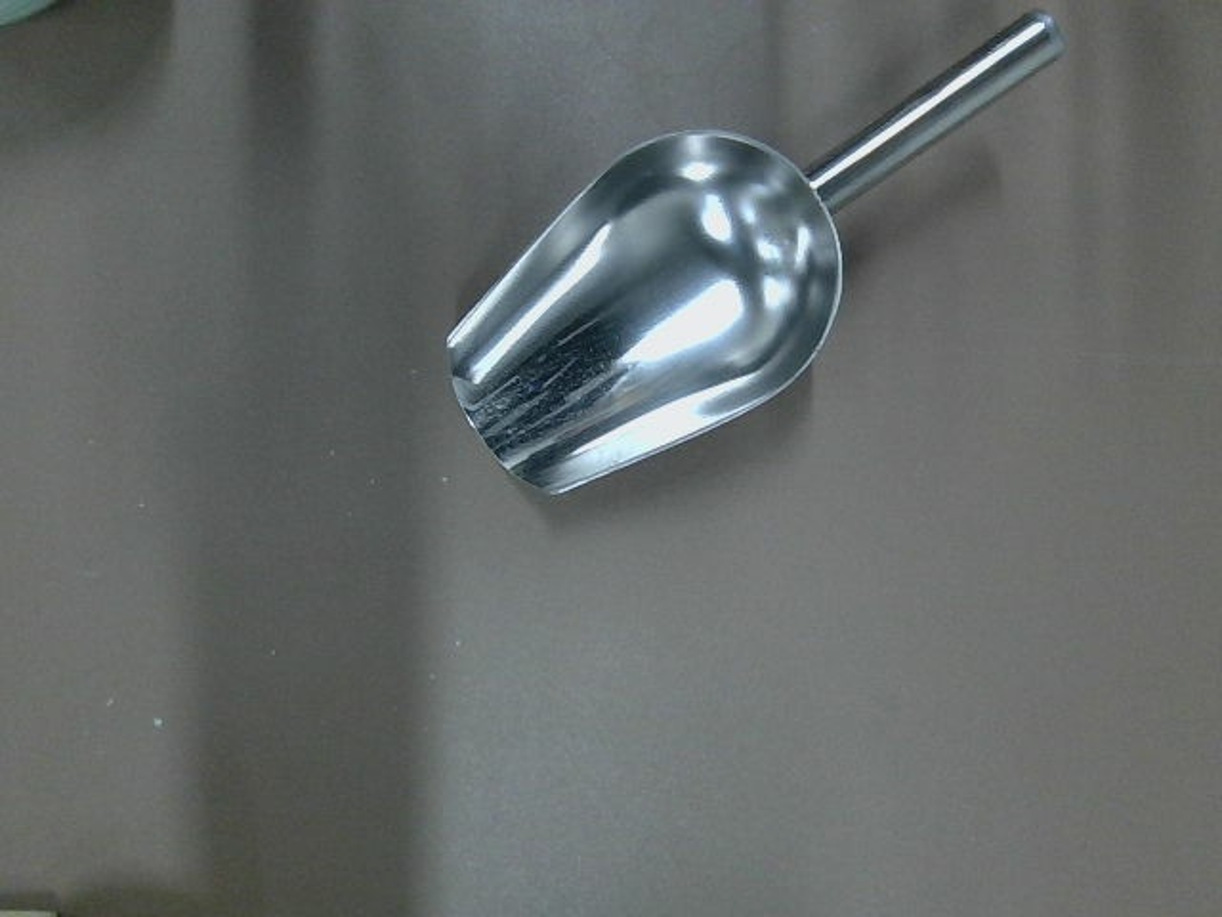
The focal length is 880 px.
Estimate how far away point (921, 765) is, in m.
0.347
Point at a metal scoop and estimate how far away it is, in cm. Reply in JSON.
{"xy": [676, 297], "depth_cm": 31.1}
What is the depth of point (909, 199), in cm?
34.3
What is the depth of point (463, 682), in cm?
34.0
